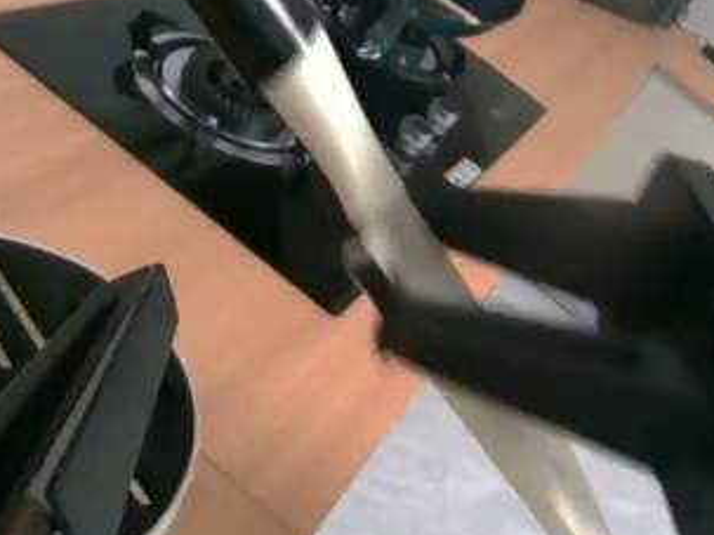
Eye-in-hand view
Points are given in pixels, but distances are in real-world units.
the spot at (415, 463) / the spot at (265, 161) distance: 1057 mm
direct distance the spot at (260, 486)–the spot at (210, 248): 216 mm
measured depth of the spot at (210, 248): 628 mm
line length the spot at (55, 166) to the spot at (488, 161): 550 mm
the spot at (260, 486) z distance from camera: 489 mm
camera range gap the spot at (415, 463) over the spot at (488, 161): 663 mm
